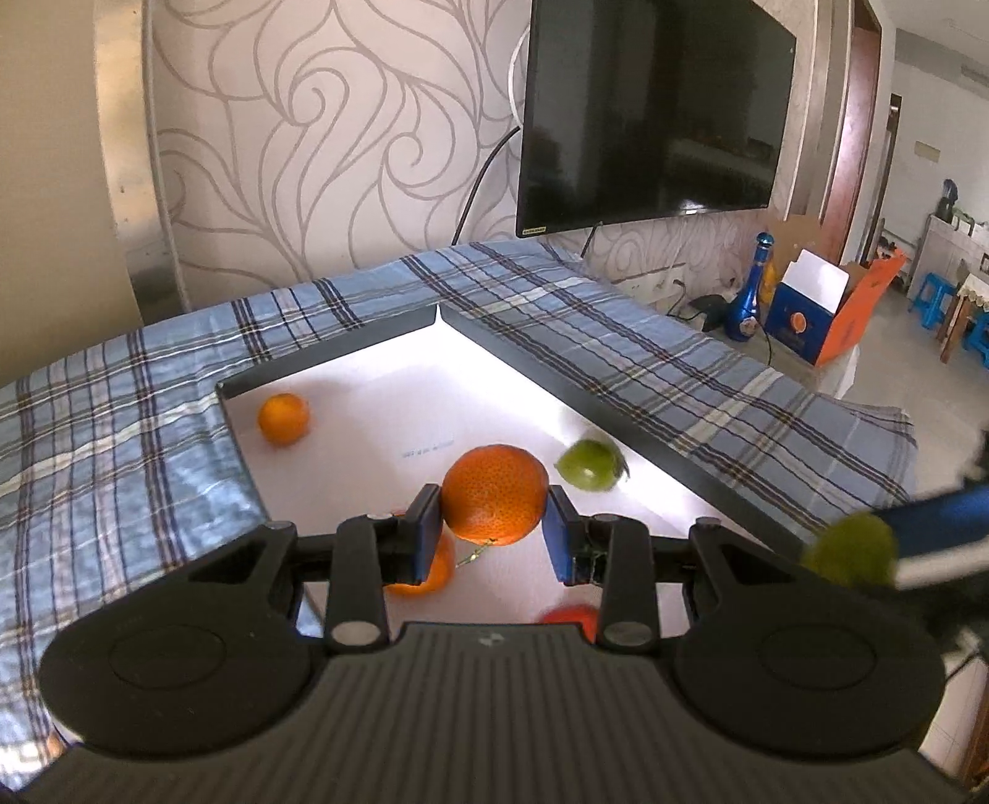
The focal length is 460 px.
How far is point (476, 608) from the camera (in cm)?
19.1
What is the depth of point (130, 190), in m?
0.32
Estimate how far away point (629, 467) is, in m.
0.24
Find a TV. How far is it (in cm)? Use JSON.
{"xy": [649, 112], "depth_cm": 64.9}
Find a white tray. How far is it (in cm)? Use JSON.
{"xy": [384, 396], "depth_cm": 31.2}
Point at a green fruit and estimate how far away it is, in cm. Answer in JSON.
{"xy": [591, 464], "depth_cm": 23.7}
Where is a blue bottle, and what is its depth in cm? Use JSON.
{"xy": [751, 297], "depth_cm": 111.0}
